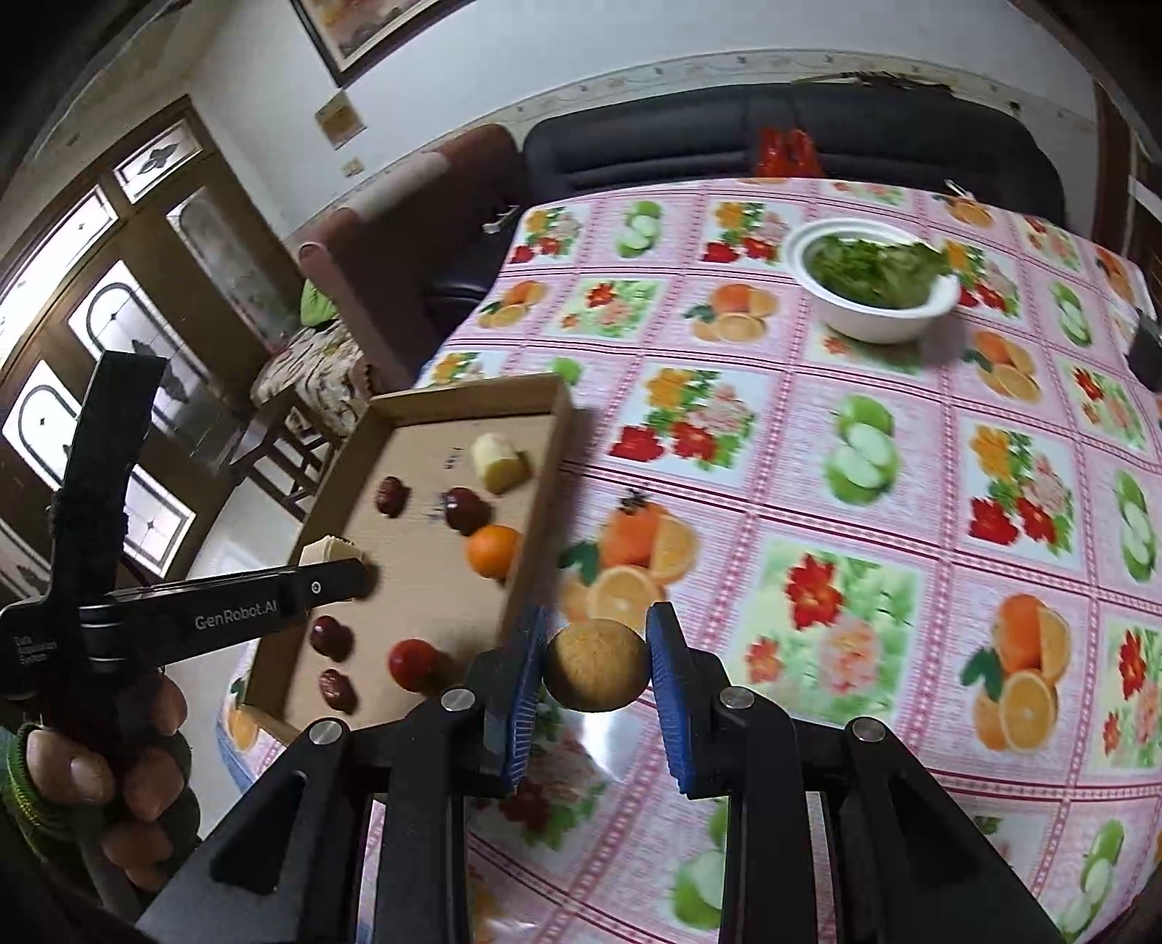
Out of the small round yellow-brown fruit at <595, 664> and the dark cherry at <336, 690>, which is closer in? small round yellow-brown fruit
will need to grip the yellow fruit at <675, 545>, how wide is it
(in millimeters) 27
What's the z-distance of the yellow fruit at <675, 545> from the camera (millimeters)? 257
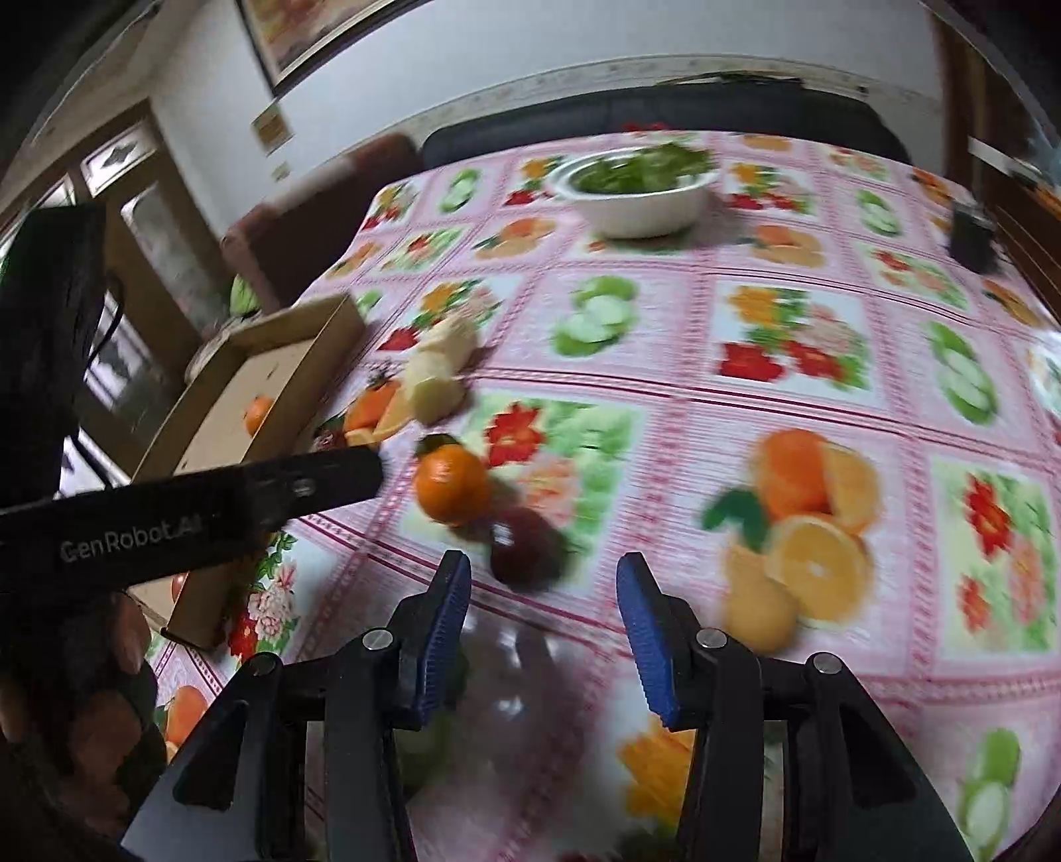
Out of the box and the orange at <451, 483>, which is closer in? orange
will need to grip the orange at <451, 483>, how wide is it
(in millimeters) 32
